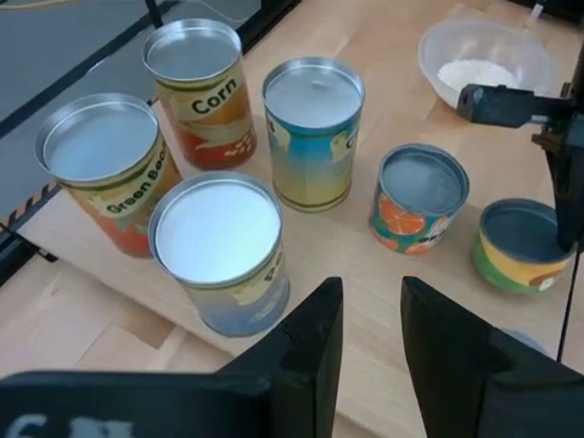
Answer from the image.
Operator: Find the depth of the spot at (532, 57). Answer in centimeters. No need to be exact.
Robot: From the lens, the spot at (532, 57) is about 45 centimeters away.
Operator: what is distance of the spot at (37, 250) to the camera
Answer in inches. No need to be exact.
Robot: The z-distance from the camera to the spot at (37, 250) is 14 inches.
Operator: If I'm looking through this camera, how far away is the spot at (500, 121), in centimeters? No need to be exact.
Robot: In camera coordinates, the spot at (500, 121) has a depth of 22 centimeters.
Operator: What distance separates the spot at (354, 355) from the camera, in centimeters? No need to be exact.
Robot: The spot at (354, 355) appears at a camera distance of 28 centimeters.
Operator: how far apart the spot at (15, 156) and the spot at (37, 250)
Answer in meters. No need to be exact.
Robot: Straight-line distance, the spot at (15, 156) to the spot at (37, 250): 1.57 meters.
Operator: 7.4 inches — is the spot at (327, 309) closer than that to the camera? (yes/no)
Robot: yes
